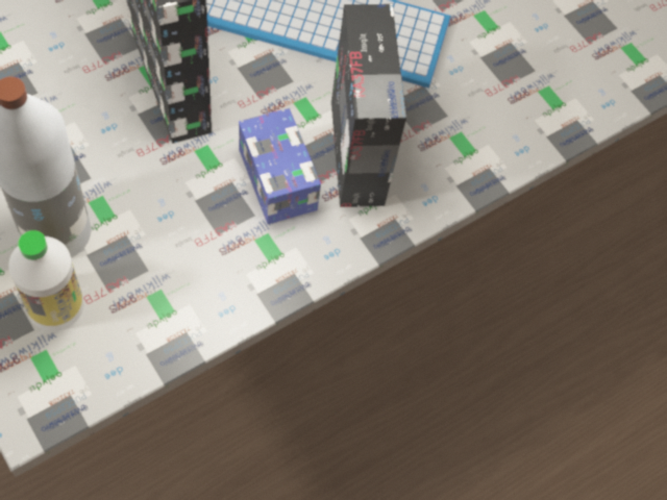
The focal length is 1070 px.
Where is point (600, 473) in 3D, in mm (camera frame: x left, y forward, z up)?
(-479, 1914, -400)

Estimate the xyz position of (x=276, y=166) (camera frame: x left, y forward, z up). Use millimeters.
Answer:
(72, 1353, 106)

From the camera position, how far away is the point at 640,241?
213.8 cm

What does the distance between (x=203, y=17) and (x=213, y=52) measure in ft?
0.925

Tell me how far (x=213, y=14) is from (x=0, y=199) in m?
0.400

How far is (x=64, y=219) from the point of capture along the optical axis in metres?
1.264

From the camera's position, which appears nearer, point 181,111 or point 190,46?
point 190,46

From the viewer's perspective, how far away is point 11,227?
4.469ft

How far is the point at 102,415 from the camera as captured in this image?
1260mm

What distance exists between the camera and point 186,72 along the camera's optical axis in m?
1.309

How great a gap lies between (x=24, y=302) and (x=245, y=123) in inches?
14.11

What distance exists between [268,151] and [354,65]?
17.5cm

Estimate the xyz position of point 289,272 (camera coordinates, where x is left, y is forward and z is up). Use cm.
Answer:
(5.7, 136.4, -2.9)

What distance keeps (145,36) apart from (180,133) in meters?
0.134

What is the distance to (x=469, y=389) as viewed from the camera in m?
1.967

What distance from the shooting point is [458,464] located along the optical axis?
6.237 ft

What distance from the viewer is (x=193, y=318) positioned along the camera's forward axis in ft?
4.348

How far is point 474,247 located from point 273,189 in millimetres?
845

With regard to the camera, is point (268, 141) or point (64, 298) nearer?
point (64, 298)

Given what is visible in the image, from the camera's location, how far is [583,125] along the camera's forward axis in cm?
150.4
